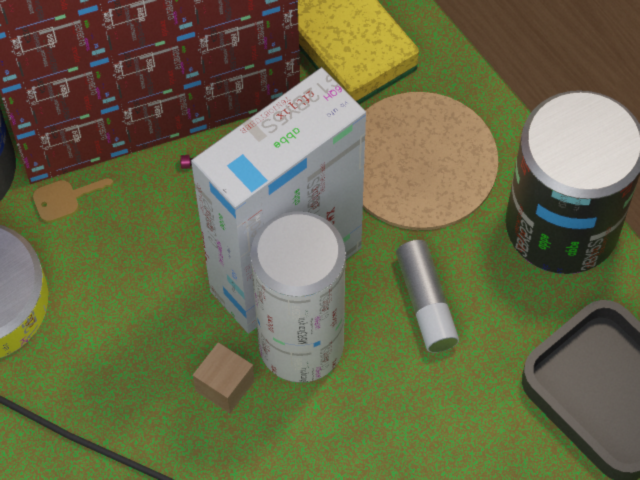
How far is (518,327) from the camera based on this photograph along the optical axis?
107.8 centimetres

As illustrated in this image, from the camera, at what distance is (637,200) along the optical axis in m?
2.034

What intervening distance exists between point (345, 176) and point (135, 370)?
0.188m

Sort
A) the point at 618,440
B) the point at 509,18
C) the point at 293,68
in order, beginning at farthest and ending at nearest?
the point at 509,18 > the point at 293,68 > the point at 618,440

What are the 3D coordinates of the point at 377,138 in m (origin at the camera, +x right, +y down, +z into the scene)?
(0.038, -0.067, 1.137)

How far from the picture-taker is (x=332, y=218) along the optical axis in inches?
40.68

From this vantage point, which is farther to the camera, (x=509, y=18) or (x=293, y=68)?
(x=509, y=18)

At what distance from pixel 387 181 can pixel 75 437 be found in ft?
0.861

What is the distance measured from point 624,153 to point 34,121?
36.2 cm

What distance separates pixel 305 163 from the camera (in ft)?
3.110

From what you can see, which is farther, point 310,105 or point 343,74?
point 343,74

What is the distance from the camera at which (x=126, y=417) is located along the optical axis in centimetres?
105.2

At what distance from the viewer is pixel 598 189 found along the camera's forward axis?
39.31 inches

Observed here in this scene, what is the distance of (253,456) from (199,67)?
245mm

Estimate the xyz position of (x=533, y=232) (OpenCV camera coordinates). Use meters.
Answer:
(0.132, -0.005, 1.059)

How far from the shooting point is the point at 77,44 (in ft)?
3.313

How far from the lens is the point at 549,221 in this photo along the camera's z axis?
3.398ft

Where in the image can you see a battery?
(427, 296)

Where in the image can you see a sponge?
[355, 44]
